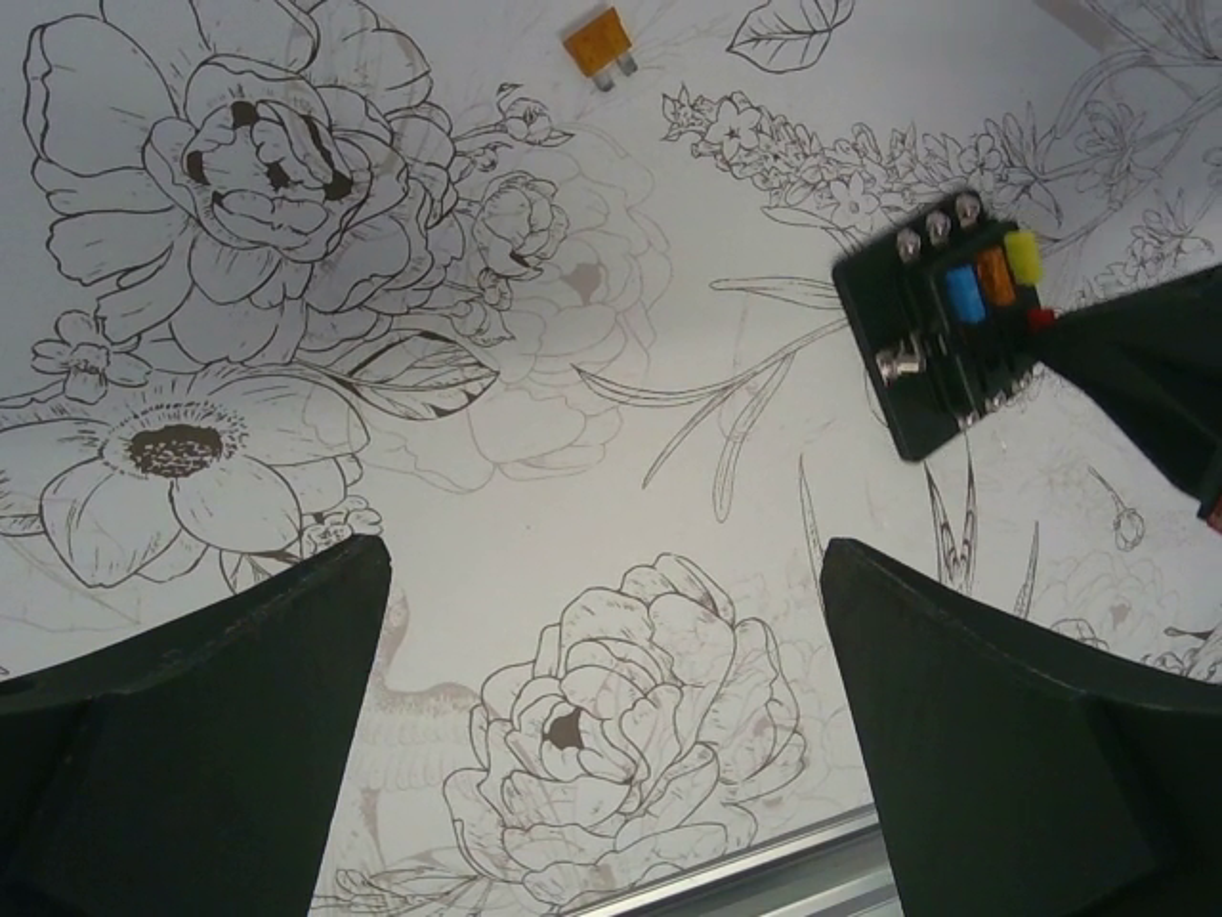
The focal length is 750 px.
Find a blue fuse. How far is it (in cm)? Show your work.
Location: (961, 281)
Edge pixels: (956, 268), (973, 322)
Apparent size = √((973 − 956)² + (322 − 268)²) = 57 px
Physical size ≈ 2.0 cm
Depth = focal length × physical size ÷ apparent size = 750 × 2.0 ÷ 57 = 26.3 cm
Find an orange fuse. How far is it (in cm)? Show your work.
Location: (600, 46)
Edge pixels: (581, 67), (627, 36)
Apparent size = √((627 − 581)² + (67 − 36)²) = 55 px
Physical size ≈ 1.8 cm
Depth = focal length × physical size ÷ apparent size = 750 × 1.8 ÷ 55 = 24.5 cm
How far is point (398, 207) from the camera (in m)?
0.218
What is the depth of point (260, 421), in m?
0.214
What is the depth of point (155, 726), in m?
0.077
